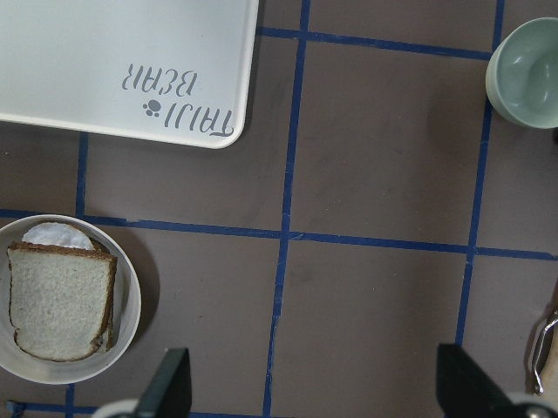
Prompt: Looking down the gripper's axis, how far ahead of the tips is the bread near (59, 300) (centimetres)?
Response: 29.2 centimetres along the approach axis.

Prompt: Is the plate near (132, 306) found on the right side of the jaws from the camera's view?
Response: no

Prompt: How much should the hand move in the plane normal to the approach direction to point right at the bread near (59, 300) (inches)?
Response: Shift 10.4 inches left and 2.9 inches down.

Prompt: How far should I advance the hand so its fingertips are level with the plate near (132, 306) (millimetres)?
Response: The plate near (132, 306) is 324 millimetres ahead.

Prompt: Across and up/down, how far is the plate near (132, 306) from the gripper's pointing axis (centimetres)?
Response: The gripper should go 19.4 centimetres left and 9.0 centimetres down.

